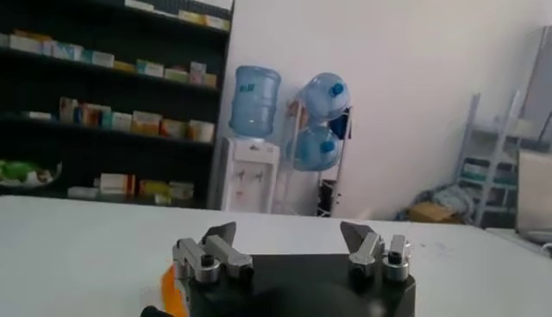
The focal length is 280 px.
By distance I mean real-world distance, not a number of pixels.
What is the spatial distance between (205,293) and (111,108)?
6.044 feet

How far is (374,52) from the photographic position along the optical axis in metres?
2.108

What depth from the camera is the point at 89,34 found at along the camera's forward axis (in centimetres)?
155.9

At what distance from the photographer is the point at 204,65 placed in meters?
1.644

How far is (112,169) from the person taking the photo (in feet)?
5.624

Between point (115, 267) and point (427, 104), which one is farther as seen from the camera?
point (427, 104)

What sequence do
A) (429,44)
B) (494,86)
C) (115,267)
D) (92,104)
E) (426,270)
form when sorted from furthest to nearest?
(494,86)
(429,44)
(92,104)
(426,270)
(115,267)

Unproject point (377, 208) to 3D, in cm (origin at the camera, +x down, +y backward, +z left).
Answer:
(40.3, -238.6, -83.4)

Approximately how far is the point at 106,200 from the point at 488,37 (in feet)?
10.148

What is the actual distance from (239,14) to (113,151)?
45.65 inches

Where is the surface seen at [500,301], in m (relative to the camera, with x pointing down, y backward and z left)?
(0.221, -0.440, -0.349)

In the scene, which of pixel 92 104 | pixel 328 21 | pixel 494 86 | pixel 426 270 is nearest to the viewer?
pixel 426 270

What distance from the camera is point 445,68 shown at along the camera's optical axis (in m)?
2.304

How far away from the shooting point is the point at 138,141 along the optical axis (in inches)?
67.99

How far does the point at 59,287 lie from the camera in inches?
12.45

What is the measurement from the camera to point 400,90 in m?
2.231

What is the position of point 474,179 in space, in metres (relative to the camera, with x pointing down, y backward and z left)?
(0.160, -2.431, -1.700)

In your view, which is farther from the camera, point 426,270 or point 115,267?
point 426,270

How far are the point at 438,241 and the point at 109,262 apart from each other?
686mm

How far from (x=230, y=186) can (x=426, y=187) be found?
5.954ft

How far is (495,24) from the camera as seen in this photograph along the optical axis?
2359 mm

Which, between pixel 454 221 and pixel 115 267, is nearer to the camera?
pixel 115 267

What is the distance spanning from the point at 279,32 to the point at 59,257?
184.2 centimetres
